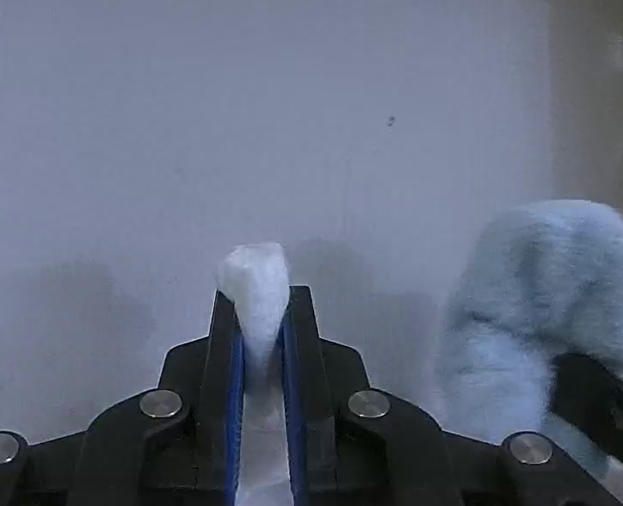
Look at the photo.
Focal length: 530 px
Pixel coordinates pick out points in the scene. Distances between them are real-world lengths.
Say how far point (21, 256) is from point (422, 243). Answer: roughly 14.0 centimetres
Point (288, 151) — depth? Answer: roughly 17.5 centimetres
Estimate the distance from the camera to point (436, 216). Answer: roughly 19.8 centimetres
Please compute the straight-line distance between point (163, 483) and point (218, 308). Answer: roughly 4.5 centimetres
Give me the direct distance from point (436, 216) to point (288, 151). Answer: roughly 6.3 centimetres
